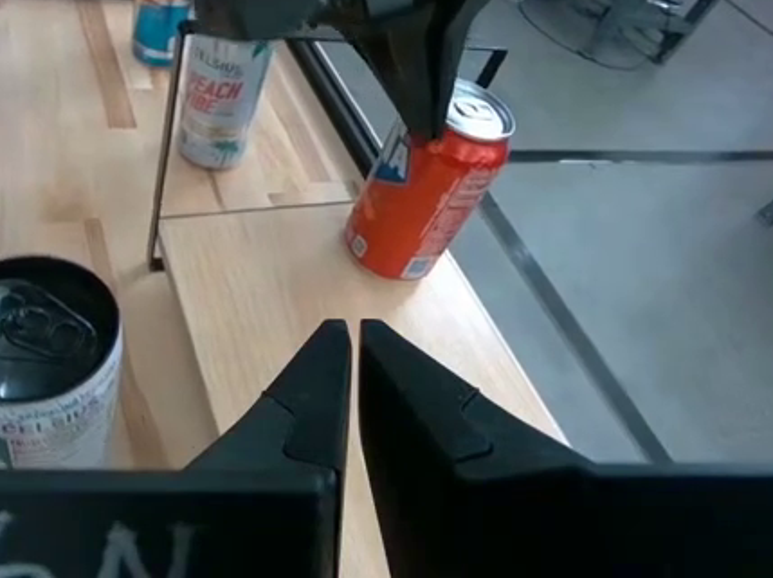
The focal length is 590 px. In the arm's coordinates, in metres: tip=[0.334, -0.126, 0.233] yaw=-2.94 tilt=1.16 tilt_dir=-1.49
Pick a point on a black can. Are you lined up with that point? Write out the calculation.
Black can: at (27, 371)
Where the gripper would land if lowered straight down: below the image
Gap right in the image ≈ -0.076 m
Gap up in the image ≈ 0.034 m
Image right, in the arm's axes = (cos(yaw), sin(yaw)) = (cos(-2.94), sin(-2.94)) = (-0.980, -0.200)
Image up, in the arm's axes = (-sin(yaw), cos(yaw)) = (0.200, -0.980)
Move = gap right × image right + gap up × image up = -0.076 × (-0.980, -0.200) + 0.034 × (0.200, -0.980) = (0.081, -0.018) m
Target = tip + move = (0.334, -0.126) + (0.081, -0.018) = (0.415, -0.144) m
Length of the move = √(0.081² + (-0.018)²) = 0.083 m
Lined up (within 0.02 m)? 0.083 ≥ 0.02, so no
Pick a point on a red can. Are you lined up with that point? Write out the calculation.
Red can: at (424, 186)
Where the gripper would land if lowered straight down: below the image
Gap right in the image ≈ 0.081 m
Gap up in the image ≈ 0.194 m
Image right, in the arm's axes = (cos(yaw), sin(yaw)) = (cos(-2.94), sin(-2.94)) = (-0.980, -0.200)
Image up, in the arm's axes = (-sin(yaw), cos(yaw)) = (0.200, -0.980)
Move = gap right × image right + gap up × image up = 0.081 × (-0.980, -0.200) + 0.194 × (0.200, -0.980) = (-0.041, -0.206) m
Target = tip + move = (0.334, -0.126) + (-0.041, -0.206) = (0.293, -0.332) m
Length of the move = √((-0.041)² + (-0.206)²) = 0.210 m
Lined up (within 0.02 m)? 0.210 ≥ 0.02, so no
